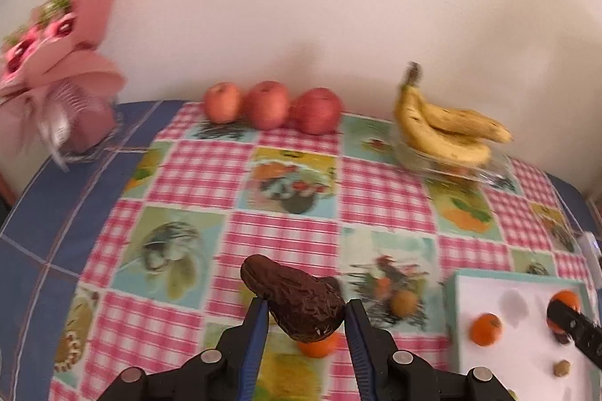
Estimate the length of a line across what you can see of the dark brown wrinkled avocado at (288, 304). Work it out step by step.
Real span ≈ 2.9 cm
Endpoints: (281, 327), (299, 270)
Span in the image = √((299 − 281)² + (327 − 270)²) = 60 px
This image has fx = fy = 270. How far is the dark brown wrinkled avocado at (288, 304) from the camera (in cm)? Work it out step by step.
Depth = focal length × real span ÷ span in the image = 270 × 2.9 ÷ 60 = 13.1 cm
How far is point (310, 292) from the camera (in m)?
0.123
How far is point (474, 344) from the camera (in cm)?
23.4
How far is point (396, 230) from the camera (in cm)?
30.8
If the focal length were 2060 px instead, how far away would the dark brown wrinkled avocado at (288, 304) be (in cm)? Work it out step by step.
Depth = focal length × real span ÷ span in the image = 2060 × 2.9 ÷ 60 = 99.6 cm
